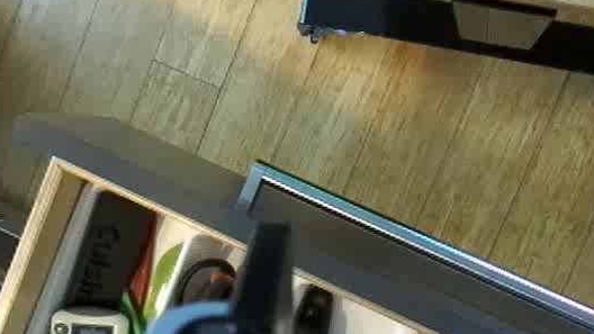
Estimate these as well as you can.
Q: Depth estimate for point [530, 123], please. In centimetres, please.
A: 129.1 centimetres
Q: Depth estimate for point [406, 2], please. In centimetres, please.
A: 129.3 centimetres
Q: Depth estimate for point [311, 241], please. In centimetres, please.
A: 56.4 centimetres
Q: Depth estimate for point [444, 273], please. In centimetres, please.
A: 58.9 centimetres
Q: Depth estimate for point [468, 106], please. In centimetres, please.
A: 131.5 centimetres
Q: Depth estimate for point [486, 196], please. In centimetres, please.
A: 131.1 centimetres
